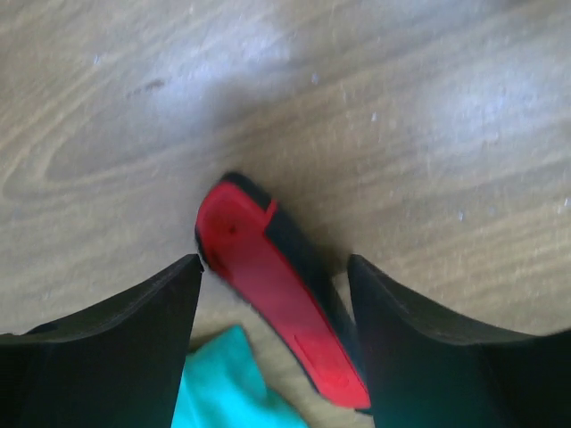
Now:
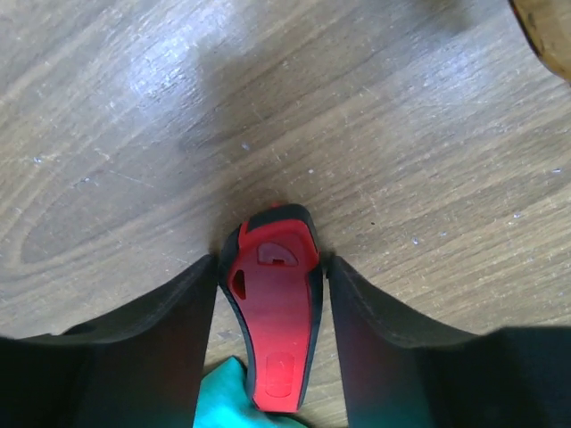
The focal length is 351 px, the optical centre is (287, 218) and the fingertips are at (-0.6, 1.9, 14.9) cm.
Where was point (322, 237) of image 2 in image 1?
[368, 196]
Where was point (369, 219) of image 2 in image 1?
[420, 183]
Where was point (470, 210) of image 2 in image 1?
[523, 189]
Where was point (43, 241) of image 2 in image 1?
[76, 155]
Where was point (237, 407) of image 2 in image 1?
[240, 382]
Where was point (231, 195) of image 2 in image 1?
[287, 132]
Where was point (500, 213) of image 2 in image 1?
[551, 196]
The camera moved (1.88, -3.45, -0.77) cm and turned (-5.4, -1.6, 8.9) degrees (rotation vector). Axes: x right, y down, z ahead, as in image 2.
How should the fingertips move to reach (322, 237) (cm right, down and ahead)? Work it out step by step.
Match in image 1: (368, 196)
Lens distortion: small
Corrected for the turn = (368, 196) rotated by (5.4, 1.6, -8.9) degrees = (372, 149)
Parallax in y = 149 - 237 = -88 px
Pixels from centre = 149 - 218 = -69 px
Depth = (focal length * move down - pixels from centre * move ahead) / parallax = (351 * (-3.45) - (-69) * (-0.77)) / (-88) = (-1210.95 - 53.13) / (-88) = -1264.08 / (-88) = 14.4 cm
Right of the camera = (x - centre x) * depth / focal length = (322 - 287) * 14.4 / 351 = 1.4 cm
Down from the camera = (y - centre y) * depth / focal length = (237 - 218) * 14.4 / 351 = 0.8 cm
From the fingertips = (right, down, depth) - fingertips = (1.4, 0.8, 14.4) - (-0.6, 1.9, 14.9) = (2.0, -1.1, -0.5) cm
Between the fingers? maybe
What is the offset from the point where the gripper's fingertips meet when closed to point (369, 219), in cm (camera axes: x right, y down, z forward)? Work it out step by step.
Match in image 1: (420, 183)
Lens distortion: small
Corrected for the turn = (420, 183) rotated by (5.4, 1.6, -8.9) degrees = (424, 127)
Parallax in y = 127 - 219 = -92 px
Pixels from centre = 127 - 218 = -91 px
Depth = (focal length * move down - pixels from centre * move ahead) / parallax = (351 * (-3.45) - (-91) * (-0.77)) / (-92) = (-1210.95 - 70.07) / (-92) = -1281.02 / (-92) = 13.9 cm
Right of the camera = (x - centre x) * depth / focal length = (369 - 287) * 13.9 / 351 = 3.2 cm
Down from the camera = (y - centre y) * depth / focal length = (219 - 218) * 13.9 / 351 = 0.0 cm
From the fingertips = (right, down, depth) - fingertips = (3.2, 0.0, 13.9) - (-0.6, 1.9, 14.9) = (3.8, -1.9, -1.0) cm
Between the fingers? no
